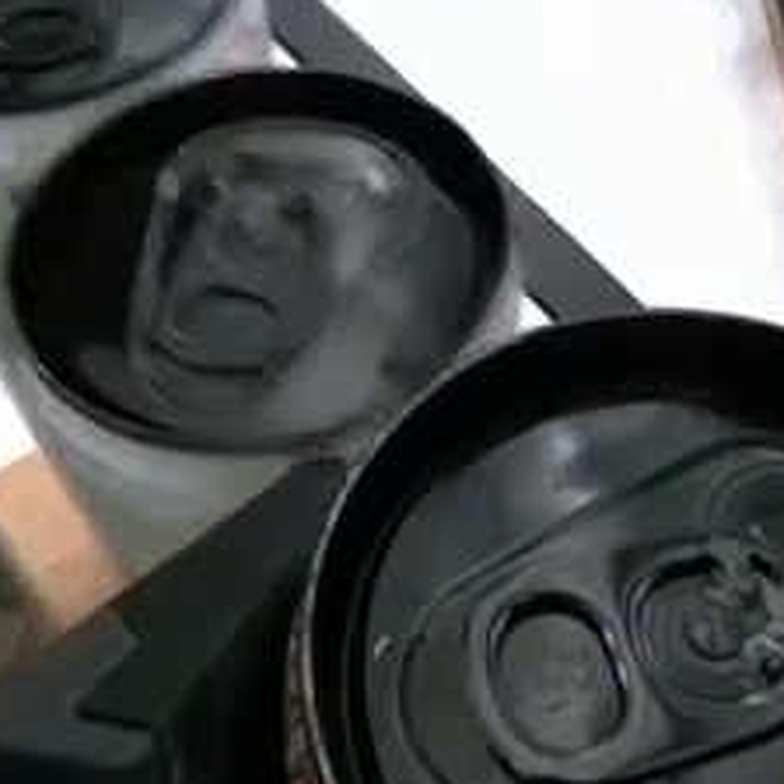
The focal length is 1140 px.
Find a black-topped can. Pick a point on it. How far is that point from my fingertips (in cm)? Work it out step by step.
Where the fingertips would meet: at (652, 536), depth ≈ 10.9 cm
Black-topped can: at (257, 253), depth ≈ 12.2 cm
Ahead = object depth − fingertip depth = 12.2 − 10.9 = 1.3 cm
Right of the fingertips ≈ -4.1 cm
Down from the fingertips ≈ -2.8 cm
Straight-line distance = √(ahead² + right² + down²) = √(1.3² + (-4.1)² + (-2.8)²) = 5.1 cm
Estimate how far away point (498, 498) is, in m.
0.090
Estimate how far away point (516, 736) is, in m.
0.079
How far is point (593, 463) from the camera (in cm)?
9.4
